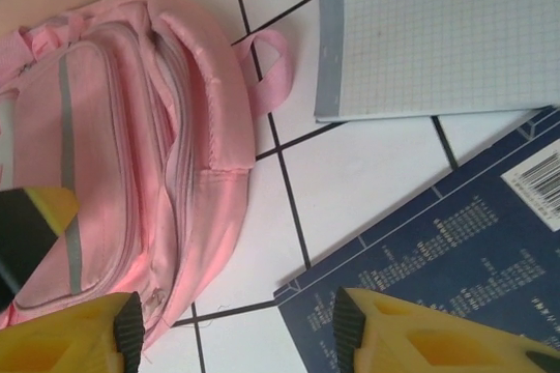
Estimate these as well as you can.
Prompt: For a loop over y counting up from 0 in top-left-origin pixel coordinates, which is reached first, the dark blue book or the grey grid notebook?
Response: the grey grid notebook

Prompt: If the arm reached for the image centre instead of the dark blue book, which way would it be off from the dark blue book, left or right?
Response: left

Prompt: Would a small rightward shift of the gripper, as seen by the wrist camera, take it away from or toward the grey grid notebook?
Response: toward

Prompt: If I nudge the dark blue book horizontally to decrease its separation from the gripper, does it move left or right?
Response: left

